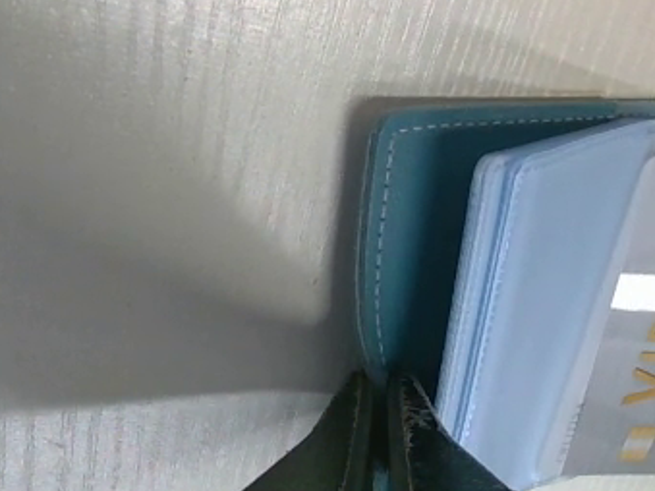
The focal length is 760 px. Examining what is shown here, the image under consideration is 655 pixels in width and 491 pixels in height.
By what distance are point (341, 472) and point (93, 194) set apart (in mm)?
52

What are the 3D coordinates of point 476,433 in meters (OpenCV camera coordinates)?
(0.029, 0.037, 0.146)

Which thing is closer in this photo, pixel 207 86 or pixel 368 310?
pixel 207 86

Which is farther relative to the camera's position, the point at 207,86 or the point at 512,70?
the point at 512,70

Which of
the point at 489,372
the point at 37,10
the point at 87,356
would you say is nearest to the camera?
the point at 37,10

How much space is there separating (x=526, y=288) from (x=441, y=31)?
48 mm

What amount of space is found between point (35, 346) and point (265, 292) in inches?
1.44

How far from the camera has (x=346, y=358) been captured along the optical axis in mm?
145

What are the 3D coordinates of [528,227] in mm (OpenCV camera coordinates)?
(35, -3, 129)

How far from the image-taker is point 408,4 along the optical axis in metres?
0.119

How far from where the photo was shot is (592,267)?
0.148 m

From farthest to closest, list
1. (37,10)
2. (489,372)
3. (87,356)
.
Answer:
(489,372) > (87,356) > (37,10)

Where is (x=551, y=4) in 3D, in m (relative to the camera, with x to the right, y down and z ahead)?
(0.039, -0.042, 0.132)

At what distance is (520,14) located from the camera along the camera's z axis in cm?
12.9

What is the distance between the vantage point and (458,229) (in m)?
0.136

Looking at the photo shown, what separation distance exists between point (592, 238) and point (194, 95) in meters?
0.080

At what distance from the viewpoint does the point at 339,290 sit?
0.137 metres

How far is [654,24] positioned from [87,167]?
0.354 ft

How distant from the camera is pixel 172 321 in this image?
124 mm

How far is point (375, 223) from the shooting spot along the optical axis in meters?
0.128

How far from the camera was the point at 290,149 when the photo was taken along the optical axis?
0.120 m

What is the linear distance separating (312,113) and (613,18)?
2.48 inches
